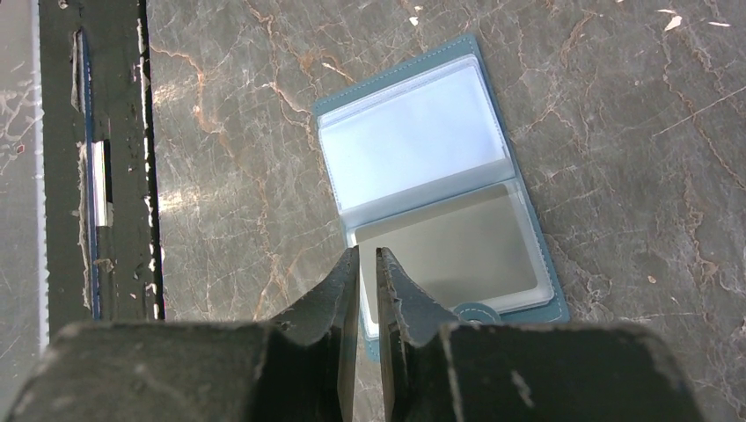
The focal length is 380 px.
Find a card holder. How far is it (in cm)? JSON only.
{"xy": [431, 197], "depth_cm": 20.1}
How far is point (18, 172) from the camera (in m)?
0.335
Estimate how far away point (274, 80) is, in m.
0.254
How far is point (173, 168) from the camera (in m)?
0.279
